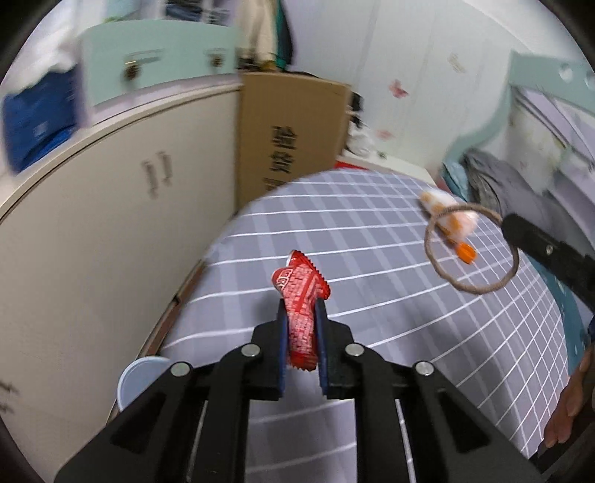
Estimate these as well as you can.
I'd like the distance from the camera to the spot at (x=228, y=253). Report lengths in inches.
That's 8.1 in.
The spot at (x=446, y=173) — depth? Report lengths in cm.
It's roughly 130.7 cm from the lens.
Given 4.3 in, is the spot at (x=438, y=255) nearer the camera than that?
no
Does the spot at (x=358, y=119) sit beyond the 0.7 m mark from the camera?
yes
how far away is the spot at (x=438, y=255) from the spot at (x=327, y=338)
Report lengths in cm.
Around 23.6 cm.
